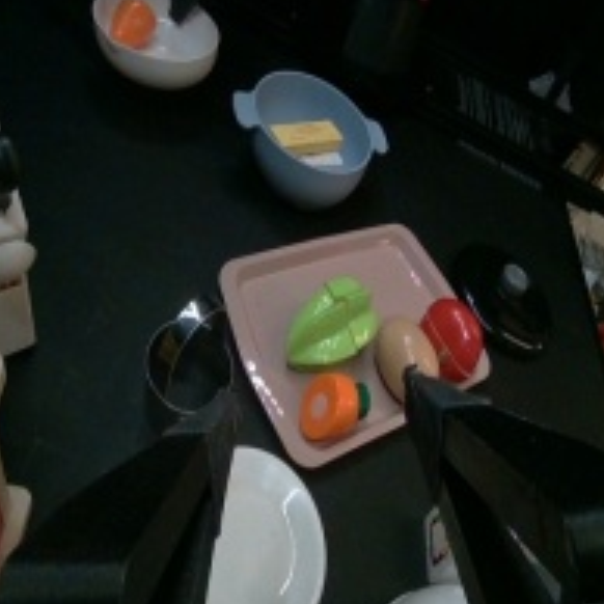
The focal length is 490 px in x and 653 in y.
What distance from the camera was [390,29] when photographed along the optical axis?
2.072ft

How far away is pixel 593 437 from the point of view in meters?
0.473

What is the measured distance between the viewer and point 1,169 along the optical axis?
23.6 centimetres

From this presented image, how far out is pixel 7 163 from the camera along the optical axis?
23.7 centimetres

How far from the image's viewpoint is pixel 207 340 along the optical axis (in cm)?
35.4
